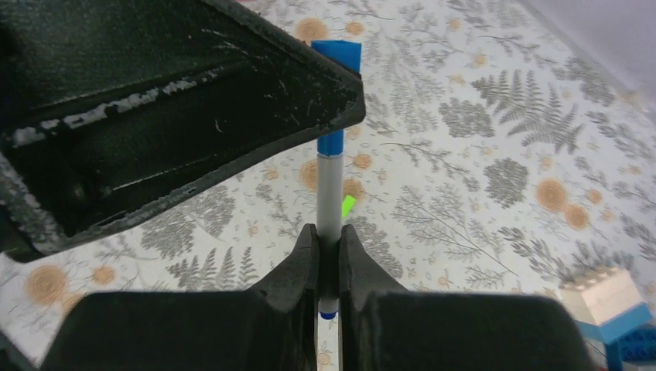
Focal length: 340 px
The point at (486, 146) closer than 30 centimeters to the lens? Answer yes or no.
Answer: no
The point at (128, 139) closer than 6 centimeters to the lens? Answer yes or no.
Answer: no
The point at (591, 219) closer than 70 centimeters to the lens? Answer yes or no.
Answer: yes
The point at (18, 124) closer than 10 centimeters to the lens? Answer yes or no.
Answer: yes
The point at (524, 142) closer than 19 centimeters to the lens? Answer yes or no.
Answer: no
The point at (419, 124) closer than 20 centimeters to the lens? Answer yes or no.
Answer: no
